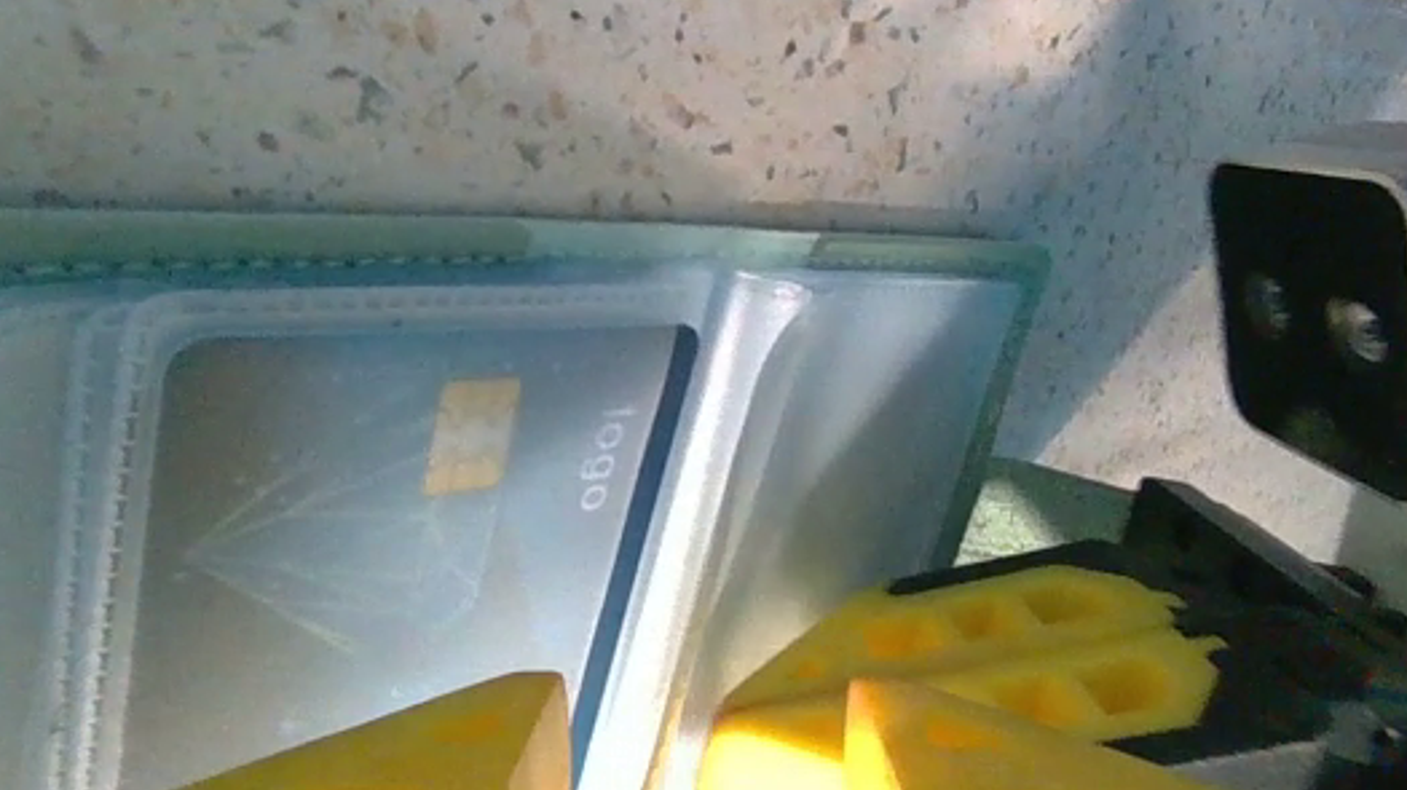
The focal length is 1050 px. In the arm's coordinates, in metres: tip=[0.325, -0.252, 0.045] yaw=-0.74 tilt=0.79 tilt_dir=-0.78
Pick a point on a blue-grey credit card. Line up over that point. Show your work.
Blue-grey credit card: pixel (403, 518)
Where the gripper would land: (511, 575)
Error right in the image ≈ -0.011 m
Error up in the image ≈ 0.012 m
Image right, in the arm's axes = (cos(yaw), sin(yaw)) = (cos(-0.74), sin(-0.74)) = (0.738, -0.674)
Image up, in the arm's axes = (-sin(yaw), cos(yaw)) = (0.674, 0.738)
Move = error right × image right + error up × image up = -0.011 × (0.738, -0.674) + 0.012 × (0.674, 0.738) = (0.000, 0.016) m
New position = tip + move = (0.325, -0.252) + (0.000, 0.016) = (0.325, -0.236) m
Length of the move = √(0.000² + 0.016²) = 0.016 m
Lined up before moving (within 0.02 m)? 0.016 < 0.02, so yes
